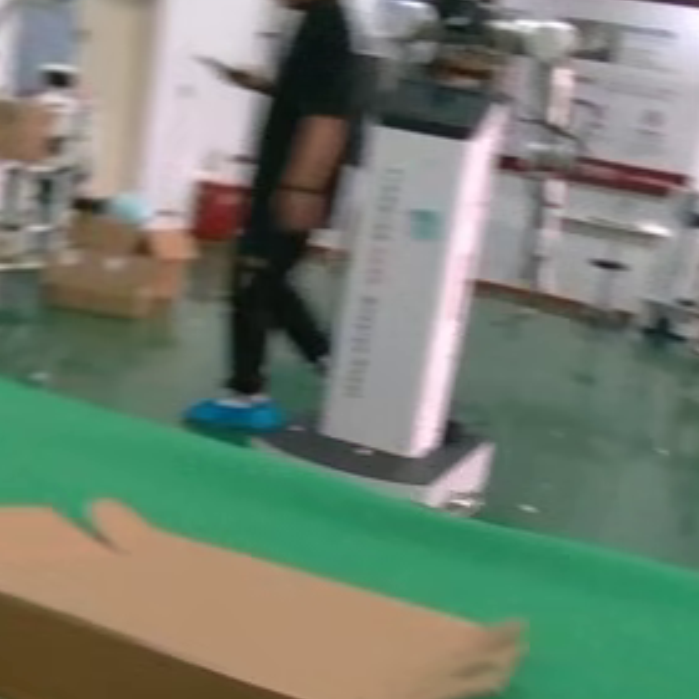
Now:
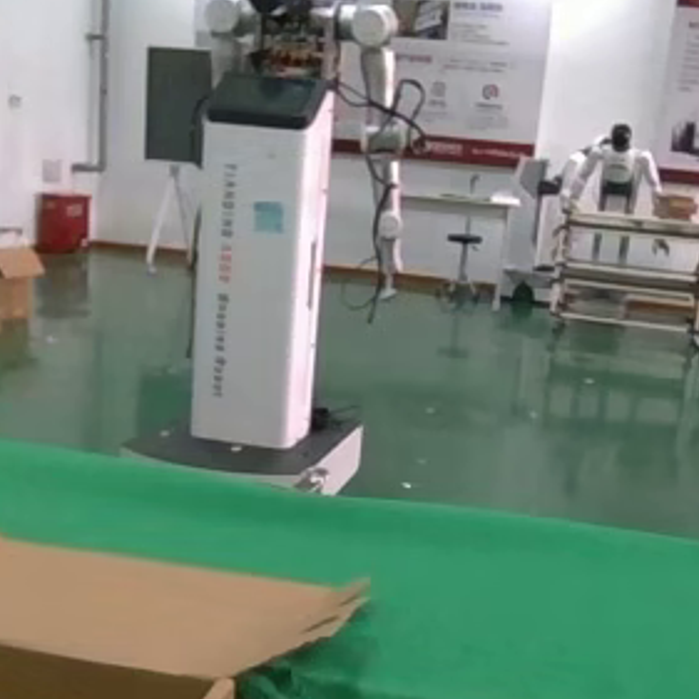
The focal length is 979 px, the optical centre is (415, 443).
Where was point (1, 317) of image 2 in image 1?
[150, 295]
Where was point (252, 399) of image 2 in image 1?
[387, 404]
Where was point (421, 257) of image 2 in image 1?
[563, 279]
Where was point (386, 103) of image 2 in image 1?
[554, 121]
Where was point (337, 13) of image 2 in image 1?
[514, 27]
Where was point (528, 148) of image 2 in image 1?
[683, 178]
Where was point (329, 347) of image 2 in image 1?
[461, 359]
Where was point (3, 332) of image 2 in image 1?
[151, 310]
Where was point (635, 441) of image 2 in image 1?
out of view
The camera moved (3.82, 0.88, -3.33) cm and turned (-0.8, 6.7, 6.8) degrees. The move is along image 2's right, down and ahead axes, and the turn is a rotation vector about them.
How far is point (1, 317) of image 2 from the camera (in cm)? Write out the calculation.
Same point in image 1: (150, 295)
Lens distortion: small
Without the rotation = (150, 295) rotated by (0.8, -6.7, -6.8) degrees = (5, 315)
Parallax in x = 5 − 1 = 4 px, too small to triangulate
Depth ≈ 504.9 cm
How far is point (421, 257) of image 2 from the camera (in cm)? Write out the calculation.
Same point in image 1: (563, 279)
Lens distortion: small
Without the rotation = (563, 279) rotated by (0.8, -6.7, -6.8) degrees = (427, 257)
Parallax in x = 427 − 421 = 6 px, too small to triangulate
Depth ≈ 683.1 cm
